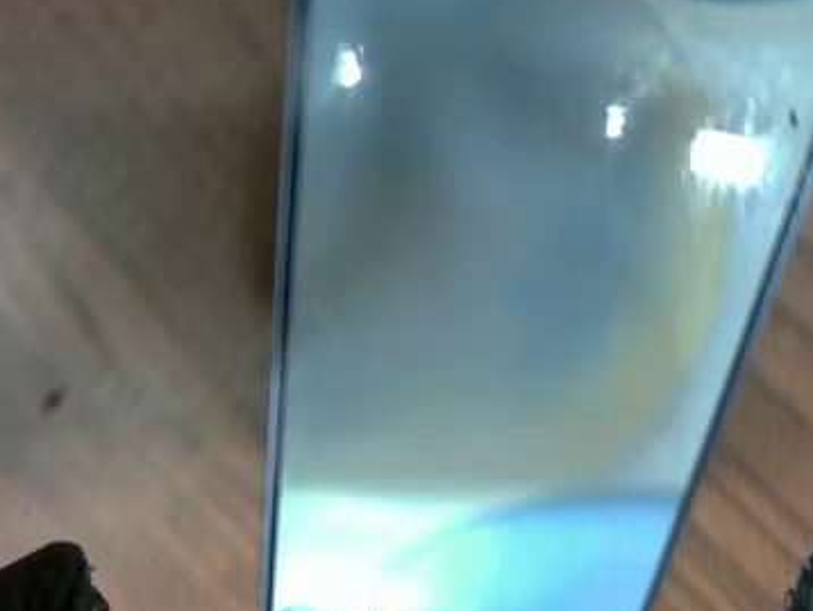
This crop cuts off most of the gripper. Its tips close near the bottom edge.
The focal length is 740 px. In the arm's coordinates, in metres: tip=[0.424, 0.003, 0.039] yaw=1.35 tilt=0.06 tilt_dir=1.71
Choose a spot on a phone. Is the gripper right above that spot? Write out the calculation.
Phone: at (573, 73)
Where the gripper would land: (439, 440)
Gap right in the picture ≈ 0.018 m
Gap up in the picture ≈ 0.059 m
Picture right, in the arm's axes = (cos(yaw), sin(yaw)) = (cos(1.35), sin(1.35)) = (0.219, 0.976)
Picture up, in the arm's axes = (-sin(yaw), cos(yaw)) = (-0.976, 0.219)
Move = gap right · picture right + gap up · picture up = 0.018 · (0.219, 0.976) + 0.059 · (-0.976, 0.219) = (-0.054, 0.030) m
New position = tip + move = (0.424, 0.003) + (-0.054, 0.030) = (0.370, 0.033) m
Length of the move = √((-0.054)² + 0.030²) = 0.062 m
Lined up (within 0.02 m)? 0.062 ≥ 0.02, so no
